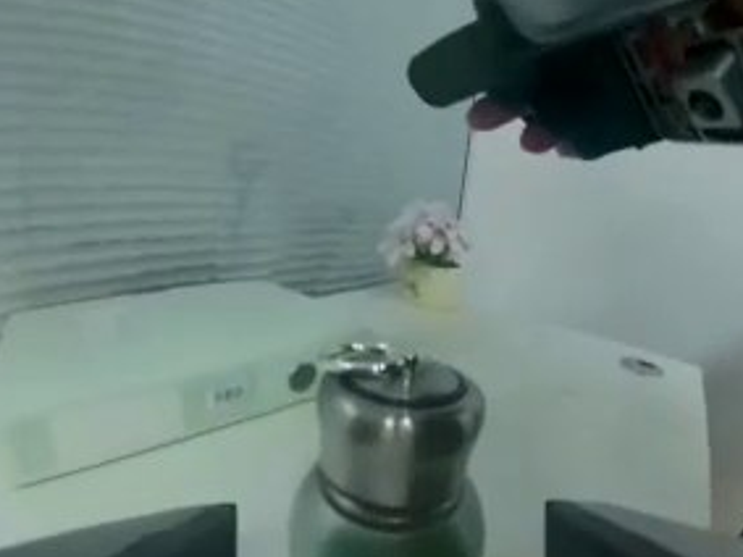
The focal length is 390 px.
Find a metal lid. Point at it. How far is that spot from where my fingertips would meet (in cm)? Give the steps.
Where the fingertips would meet: at (425, 498), depth ~ 11.0 cm
Metal lid: at (397, 426), depth ~ 10.1 cm
Ahead = object depth - fingertip depth = 10.1 - 11.0 = -0.9 cm
Right of the fingertips ~ -0.8 cm
Down from the fingertips ~ -2.5 cm
Distance = sqrt(ahead**2 + right**2 + down**2) = sqrt((-0.9)**2 + (-0.8)**2 + (-2.5)**2) = 2.8 cm
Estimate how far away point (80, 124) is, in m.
0.343
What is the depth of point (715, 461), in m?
0.703
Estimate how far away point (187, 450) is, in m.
0.263
